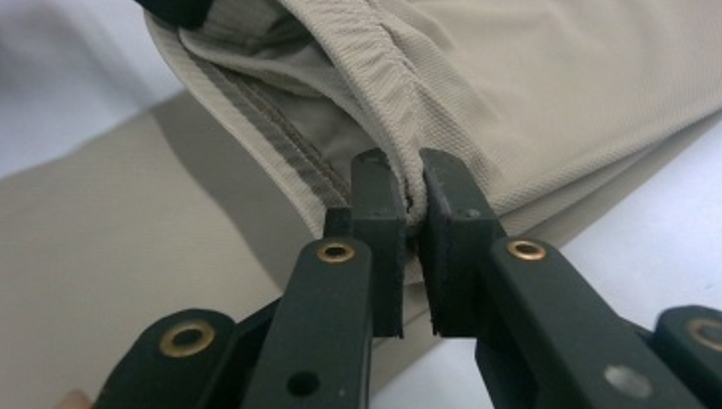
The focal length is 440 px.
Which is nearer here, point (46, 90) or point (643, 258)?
point (643, 258)

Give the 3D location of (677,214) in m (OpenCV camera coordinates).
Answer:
(0.114, 0.004, 0.152)

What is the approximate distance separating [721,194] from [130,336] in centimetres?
20.9

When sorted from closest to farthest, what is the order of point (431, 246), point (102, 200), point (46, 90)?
point (431, 246), point (102, 200), point (46, 90)

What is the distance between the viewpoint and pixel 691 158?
165 millimetres

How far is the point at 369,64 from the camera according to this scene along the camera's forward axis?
0.340ft

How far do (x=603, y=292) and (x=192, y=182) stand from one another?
0.15 metres

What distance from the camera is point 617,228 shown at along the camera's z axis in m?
0.15

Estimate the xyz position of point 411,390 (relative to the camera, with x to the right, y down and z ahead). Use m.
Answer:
(0.014, 0.052, 0.122)

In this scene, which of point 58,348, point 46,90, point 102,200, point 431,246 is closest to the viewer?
point 431,246

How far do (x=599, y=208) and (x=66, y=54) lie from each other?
0.776 ft

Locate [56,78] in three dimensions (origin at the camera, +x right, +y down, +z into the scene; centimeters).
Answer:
(-13.4, -5.5, 19.2)

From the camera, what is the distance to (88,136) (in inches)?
6.87

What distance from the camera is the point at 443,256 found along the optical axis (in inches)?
3.13

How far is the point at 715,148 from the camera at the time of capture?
168 millimetres

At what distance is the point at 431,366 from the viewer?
0.12 metres

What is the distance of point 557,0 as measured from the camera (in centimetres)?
20.5

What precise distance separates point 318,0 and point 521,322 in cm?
8.6

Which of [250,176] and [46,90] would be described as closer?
[250,176]

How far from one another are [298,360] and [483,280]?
37 millimetres

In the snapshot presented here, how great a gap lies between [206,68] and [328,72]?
0.133ft

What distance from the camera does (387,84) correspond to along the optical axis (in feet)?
0.34
